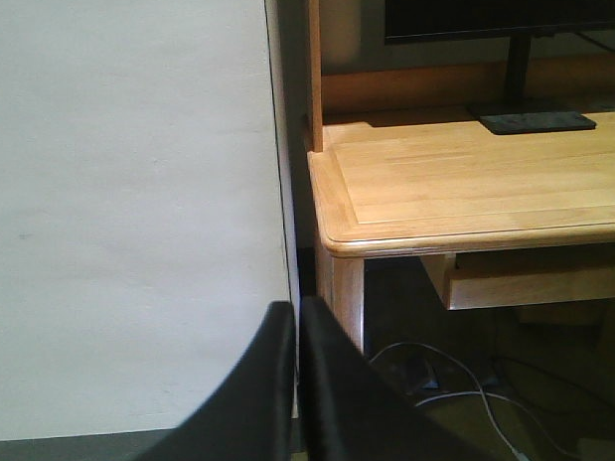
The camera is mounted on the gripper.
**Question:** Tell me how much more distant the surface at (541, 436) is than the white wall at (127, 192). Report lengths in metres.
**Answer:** 0.360 meters

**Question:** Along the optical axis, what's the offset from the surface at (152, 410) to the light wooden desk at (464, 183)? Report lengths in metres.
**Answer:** -0.372 meters

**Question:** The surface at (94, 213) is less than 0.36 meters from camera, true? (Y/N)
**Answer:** N

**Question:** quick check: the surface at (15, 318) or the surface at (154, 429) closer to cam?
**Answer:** the surface at (15, 318)

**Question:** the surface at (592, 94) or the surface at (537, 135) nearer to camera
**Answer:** the surface at (537, 135)

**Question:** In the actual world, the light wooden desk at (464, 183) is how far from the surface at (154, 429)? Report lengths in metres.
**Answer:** 0.830 meters

